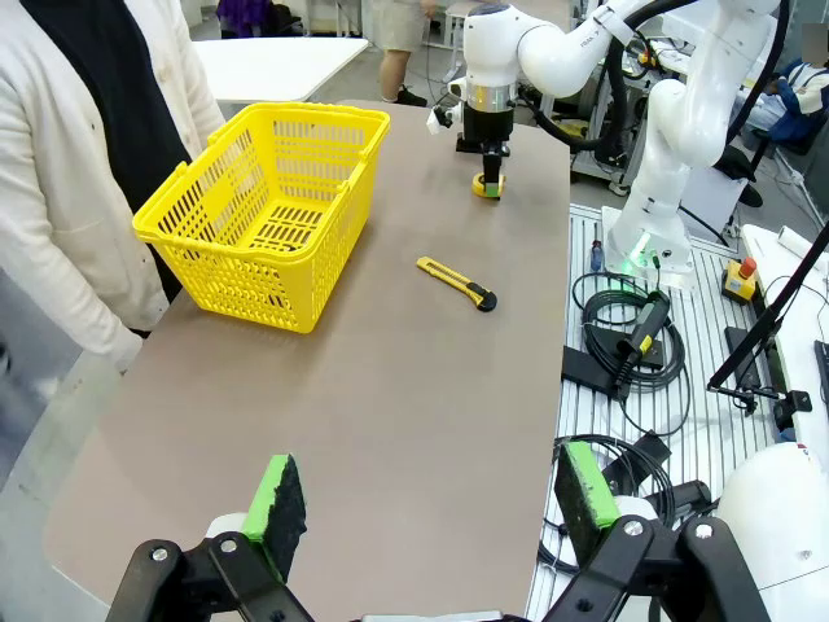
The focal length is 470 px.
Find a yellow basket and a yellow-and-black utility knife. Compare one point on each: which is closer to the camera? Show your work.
Yellow basket: pixel (257, 223), depth: about 78.2 cm
Yellow-and-black utility knife: pixel (482, 297), depth: about 69.3 cm
Depths: 69.3 < 78.2
Answer: yellow-and-black utility knife
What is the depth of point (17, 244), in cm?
44.1
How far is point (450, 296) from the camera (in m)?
0.707
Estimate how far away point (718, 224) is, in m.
1.997
